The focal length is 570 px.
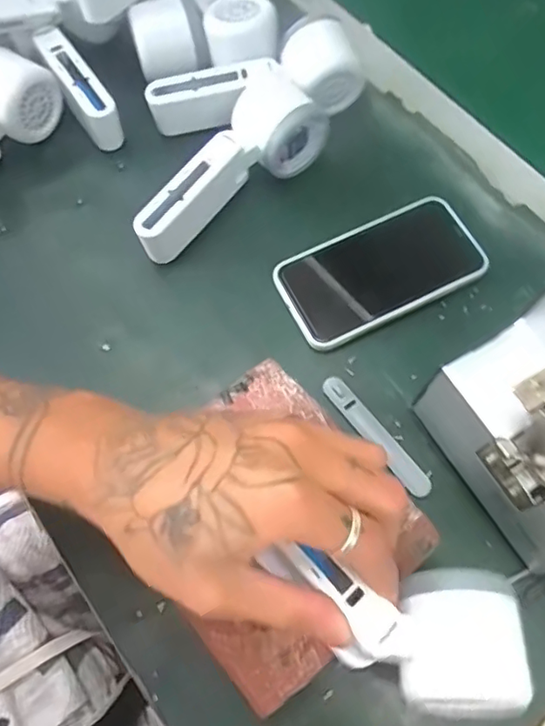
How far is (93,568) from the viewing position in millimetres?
342

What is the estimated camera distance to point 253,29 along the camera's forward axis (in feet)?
1.453

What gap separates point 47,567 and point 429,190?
1.434 feet

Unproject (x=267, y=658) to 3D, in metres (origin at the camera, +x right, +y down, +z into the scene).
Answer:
(-0.002, 0.149, 0.290)

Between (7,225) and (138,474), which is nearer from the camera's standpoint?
(138,474)

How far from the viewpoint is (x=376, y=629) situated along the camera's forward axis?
25.4cm

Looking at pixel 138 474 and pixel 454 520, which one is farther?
pixel 454 520

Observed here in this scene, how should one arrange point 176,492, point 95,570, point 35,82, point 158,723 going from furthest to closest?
1. point 158,723
2. point 35,82
3. point 95,570
4. point 176,492

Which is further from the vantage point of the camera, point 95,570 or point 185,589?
point 95,570

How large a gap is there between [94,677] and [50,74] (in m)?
0.464

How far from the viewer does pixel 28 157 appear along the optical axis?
449 mm

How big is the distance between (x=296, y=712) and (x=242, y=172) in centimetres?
35.2

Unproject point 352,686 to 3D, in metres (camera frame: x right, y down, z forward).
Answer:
(0.044, 0.179, 0.318)

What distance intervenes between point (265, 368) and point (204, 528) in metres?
0.136

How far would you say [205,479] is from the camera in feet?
0.748

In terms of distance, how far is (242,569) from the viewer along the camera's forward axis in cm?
23.7

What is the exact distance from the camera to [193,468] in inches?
9.11

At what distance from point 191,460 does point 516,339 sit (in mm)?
189

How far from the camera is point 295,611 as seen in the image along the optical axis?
246 mm

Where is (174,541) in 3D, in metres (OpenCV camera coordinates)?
(-0.039, 0.070, 0.227)

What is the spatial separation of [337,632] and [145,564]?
0.089m

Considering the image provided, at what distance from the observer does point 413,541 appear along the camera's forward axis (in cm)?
31.1

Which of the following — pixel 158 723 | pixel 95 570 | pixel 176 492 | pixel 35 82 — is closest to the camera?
pixel 176 492
